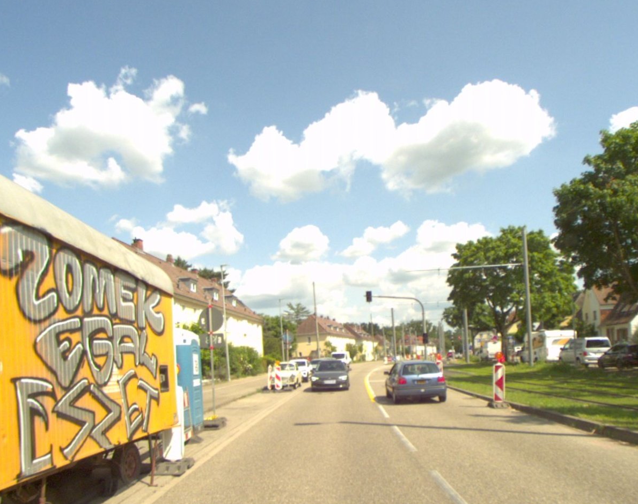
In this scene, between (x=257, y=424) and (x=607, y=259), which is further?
(x=607, y=259)

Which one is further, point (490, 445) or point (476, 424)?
point (476, 424)

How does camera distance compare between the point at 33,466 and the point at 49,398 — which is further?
the point at 49,398

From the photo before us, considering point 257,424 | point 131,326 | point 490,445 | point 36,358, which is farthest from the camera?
point 257,424

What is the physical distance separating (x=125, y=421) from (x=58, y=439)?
1189 mm

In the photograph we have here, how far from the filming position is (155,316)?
630 cm

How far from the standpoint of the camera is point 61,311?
4088 mm

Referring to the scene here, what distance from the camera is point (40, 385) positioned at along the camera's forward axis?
3.58 metres

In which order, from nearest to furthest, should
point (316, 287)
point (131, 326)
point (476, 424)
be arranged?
1. point (131, 326)
2. point (476, 424)
3. point (316, 287)

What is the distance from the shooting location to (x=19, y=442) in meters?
3.27

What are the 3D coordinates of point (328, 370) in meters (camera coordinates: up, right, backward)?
(-6.10, 0.55, -24.59)

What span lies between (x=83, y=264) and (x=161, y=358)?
2145 millimetres

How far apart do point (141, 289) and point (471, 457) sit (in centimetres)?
564

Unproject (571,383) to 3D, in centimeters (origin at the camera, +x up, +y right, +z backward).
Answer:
(-599, 1172, -2156)

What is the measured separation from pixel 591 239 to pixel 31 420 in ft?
81.8

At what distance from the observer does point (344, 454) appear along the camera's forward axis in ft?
26.3

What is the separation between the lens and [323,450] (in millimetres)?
8409

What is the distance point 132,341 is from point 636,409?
12598mm

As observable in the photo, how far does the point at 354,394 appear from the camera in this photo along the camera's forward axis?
20.7 metres

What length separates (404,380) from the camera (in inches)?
542

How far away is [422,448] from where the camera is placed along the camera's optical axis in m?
8.37

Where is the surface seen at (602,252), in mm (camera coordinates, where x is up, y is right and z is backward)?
(-168, 16081, -28000)

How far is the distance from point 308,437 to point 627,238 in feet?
76.8
